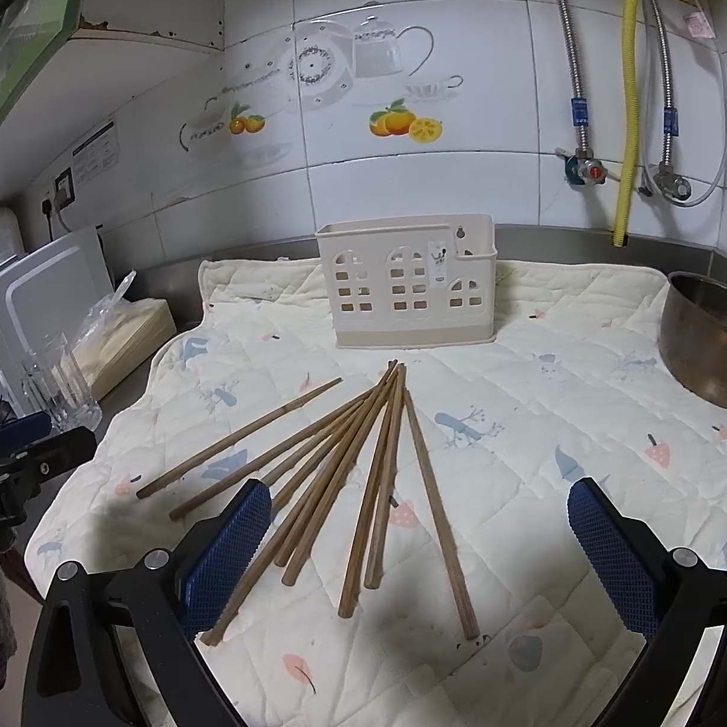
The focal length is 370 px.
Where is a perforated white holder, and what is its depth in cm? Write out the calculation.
Location: (409, 281)
Edge pixels: (327, 288), (494, 276)
Size in the image = sqrt((494 - 327)^2 + (288 - 276)^2) = 167 px
Real size: about 18.7 cm
Depth = focal length * real size / size in the image = 370 * 18.7 / 167 = 41.4 cm
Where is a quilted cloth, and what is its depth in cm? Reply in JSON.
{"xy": [574, 395], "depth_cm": 33.3}
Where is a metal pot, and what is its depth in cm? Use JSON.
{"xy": [723, 343], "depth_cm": 26.2}
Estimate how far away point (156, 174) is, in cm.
45.8
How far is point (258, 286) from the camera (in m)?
0.517
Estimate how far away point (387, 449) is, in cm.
28.7
